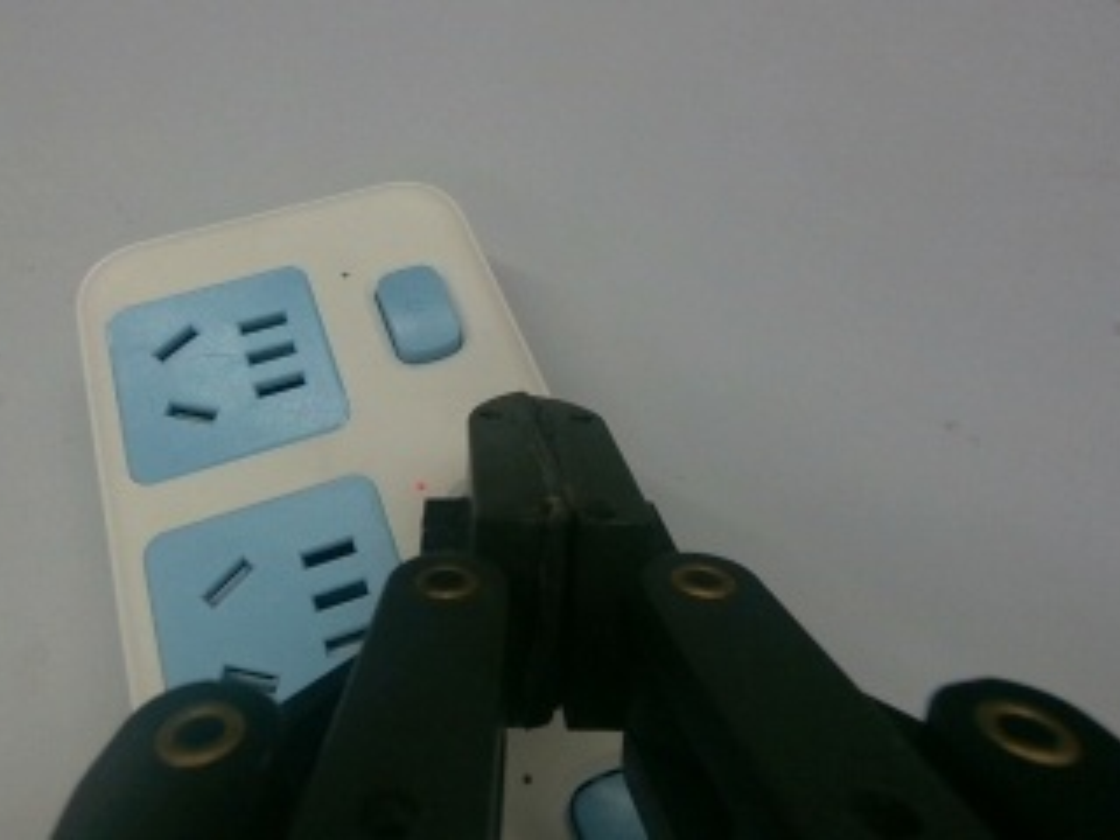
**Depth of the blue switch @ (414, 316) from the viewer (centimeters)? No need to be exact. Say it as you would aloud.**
Thirteen centimetres.

